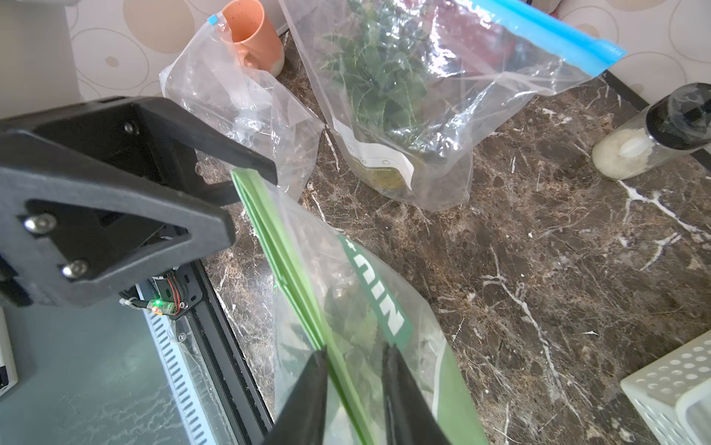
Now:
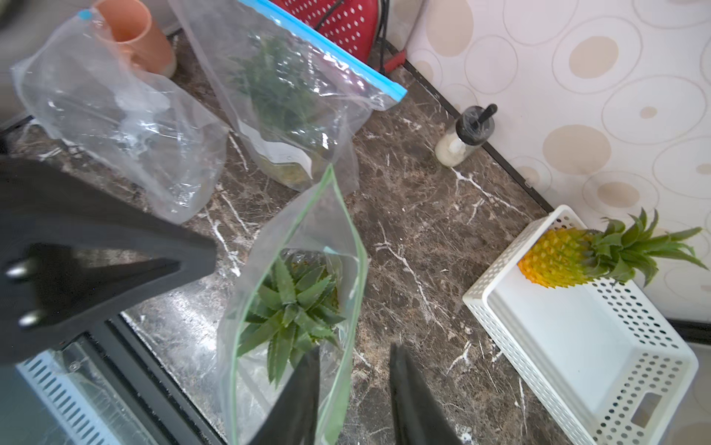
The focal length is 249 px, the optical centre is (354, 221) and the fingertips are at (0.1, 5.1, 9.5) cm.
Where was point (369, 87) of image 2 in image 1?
[537, 54]
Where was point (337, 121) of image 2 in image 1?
[463, 115]
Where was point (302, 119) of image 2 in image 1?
[408, 114]
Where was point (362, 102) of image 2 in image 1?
[514, 83]
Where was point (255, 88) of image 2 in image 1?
[352, 74]
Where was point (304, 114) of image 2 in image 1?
[411, 107]
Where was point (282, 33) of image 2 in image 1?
out of view
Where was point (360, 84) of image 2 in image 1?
[521, 50]
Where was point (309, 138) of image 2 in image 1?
[414, 139]
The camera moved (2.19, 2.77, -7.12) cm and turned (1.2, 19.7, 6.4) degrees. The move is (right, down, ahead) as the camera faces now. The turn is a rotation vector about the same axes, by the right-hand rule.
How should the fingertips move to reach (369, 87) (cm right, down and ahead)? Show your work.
Match in image 1: (537, 54)
Lens distortion: small
With the camera's turn undone = (537, 54) rotated by (-1.2, -19.7, -6.4) degrees = (412, 74)
Parallax in x = 412 - 369 = 43 px
Pixels from centre = 412 - 354 = 58 px
Depth = (focal length × move right - pixels from centre × move ahead) / parallax = (249 × 2.19 - 58 × (-7.12)) / 43 = (545.31 - (-412.96)) / 43 = 958.27 / 43 = 22.3 cm
Right of the camera ≈ 1.4 cm
Down from the camera ≈ -11.1 cm
Offset = (right, down, depth) - fingertips = (1.4, -11.1, 22.3) - (0.1, 5.1, 9.5) = (1.3, -16.2, 12.8) cm
Between the fingers? no
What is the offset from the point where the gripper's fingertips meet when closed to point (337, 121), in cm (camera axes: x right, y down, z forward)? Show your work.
Match in image 1: (463, 115)
Lens distortion: small
With the camera's turn undone = (463, 115) rotated by (-1.2, -19.7, -6.4) degrees = (360, 123)
Parallax in x = 360 - 337 = 23 px
Pixels from centre = 360 - 354 = 6 px
Depth = (focal length × move right - pixels from centre × move ahead) / parallax = (249 × 2.19 - 6 × (-7.12)) / 23 = (545.31 - (-42.72)) / 23 = 588.03 / 23 = 25.6 cm
Right of the camera ≈ -1.7 cm
Down from the camera ≈ -9.6 cm
Offset = (right, down, depth) - fingertips = (-1.7, -9.6, 25.6) - (0.1, 5.1, 9.5) = (-1.8, -14.7, 16.1) cm
Between the fingers? no
